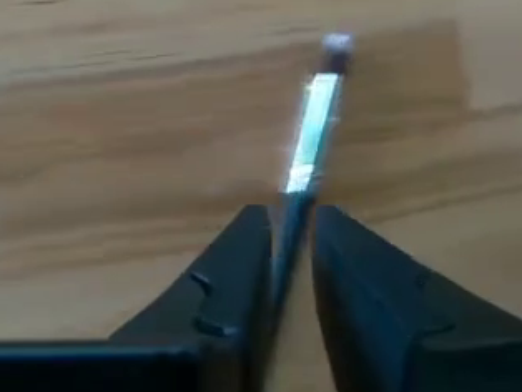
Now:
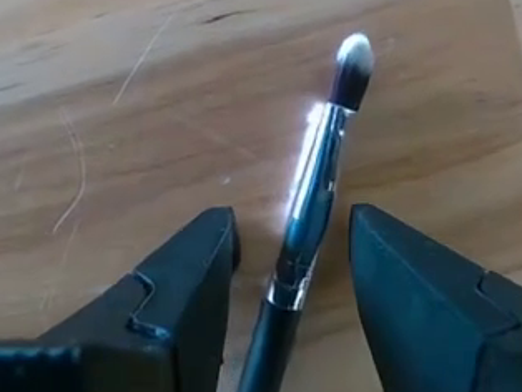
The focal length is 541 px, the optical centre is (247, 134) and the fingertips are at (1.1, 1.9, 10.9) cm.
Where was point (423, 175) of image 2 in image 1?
[398, 138]
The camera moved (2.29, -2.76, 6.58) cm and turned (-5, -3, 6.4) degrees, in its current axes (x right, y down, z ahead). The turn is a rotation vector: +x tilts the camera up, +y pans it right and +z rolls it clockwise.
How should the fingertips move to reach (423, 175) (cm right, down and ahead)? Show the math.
Same point in image 1: (398, 138)
Lens distortion: small
Corrected for the turn = (398, 138) rotated by (5, 3, -6.4) degrees = (427, 72)
Shift in y = 72 − 175 = -103 px
Pixels from centre = 72 − 134 = -62 px
Depth = (focal length × move down − pixels from centre × move ahead) / shift = (541 × (-2.76) − (-62) × 6.58) / (-103) = (-1493.16 − (-407.96)) / (-103) = -1085.2 / (-103) = 10.5 cm
Right of the camera = (x − centre x) × depth / focal length = (423 − 247) × 10.5 / 541 = 3.4 cm
Down from the camera = (y − centre y) × depth / focal length = (175 − 134) × 10.5 / 541 = 0.8 cm
Offset = (right, down, depth) − fingertips = (3.4, 0.8, 10.5) − (1.1, 1.9, 10.9) = (2.3, -1.1, -0.4) cm
Between the fingers? maybe
